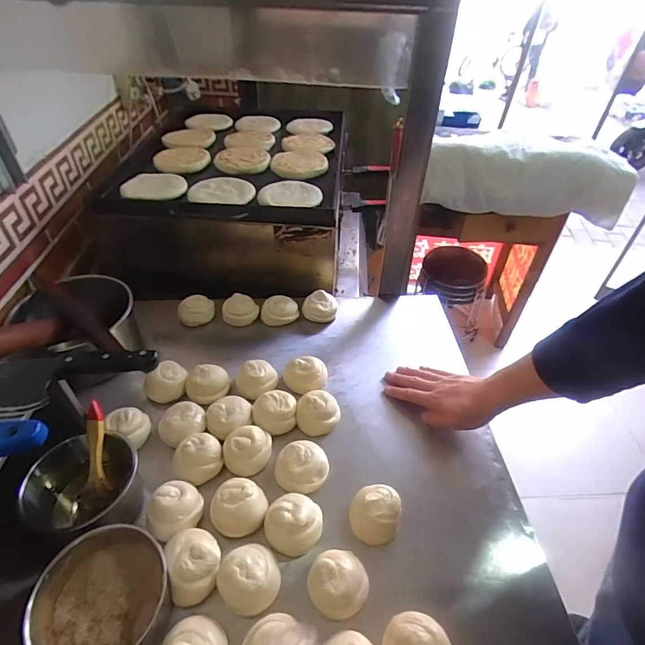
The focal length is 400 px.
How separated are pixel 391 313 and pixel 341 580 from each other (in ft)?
1.809

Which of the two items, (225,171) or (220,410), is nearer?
(220,410)

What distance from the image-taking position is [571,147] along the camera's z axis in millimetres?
1466

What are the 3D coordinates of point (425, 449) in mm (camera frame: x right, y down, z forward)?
(158, 196, 622)

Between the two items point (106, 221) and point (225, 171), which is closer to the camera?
point (106, 221)

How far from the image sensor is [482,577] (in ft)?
1.663

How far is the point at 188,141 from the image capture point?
1044 millimetres

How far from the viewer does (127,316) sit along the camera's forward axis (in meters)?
0.710

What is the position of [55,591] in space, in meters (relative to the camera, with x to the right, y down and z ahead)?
(-0.285, 0.286, 0.430)

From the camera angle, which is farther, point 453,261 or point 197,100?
point 453,261

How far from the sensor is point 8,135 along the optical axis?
65.9 centimetres

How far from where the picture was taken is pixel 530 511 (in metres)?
1.387

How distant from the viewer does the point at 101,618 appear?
44.3 cm

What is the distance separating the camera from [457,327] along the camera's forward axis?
82.86 inches

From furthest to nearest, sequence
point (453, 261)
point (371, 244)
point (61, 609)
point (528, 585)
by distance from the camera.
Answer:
point (453, 261) > point (371, 244) > point (528, 585) > point (61, 609)

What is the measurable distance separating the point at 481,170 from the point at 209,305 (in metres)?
1.062

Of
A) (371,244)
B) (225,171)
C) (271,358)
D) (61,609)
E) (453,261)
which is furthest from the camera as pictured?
(453,261)

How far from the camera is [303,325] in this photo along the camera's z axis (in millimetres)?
851

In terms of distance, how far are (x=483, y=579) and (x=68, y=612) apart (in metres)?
0.482

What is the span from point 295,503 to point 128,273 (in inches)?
25.34

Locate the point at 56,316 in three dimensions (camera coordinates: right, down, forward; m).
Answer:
(-0.412, -0.010, 0.627)

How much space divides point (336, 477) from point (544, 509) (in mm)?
1202

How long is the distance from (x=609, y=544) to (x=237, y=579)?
137.9cm
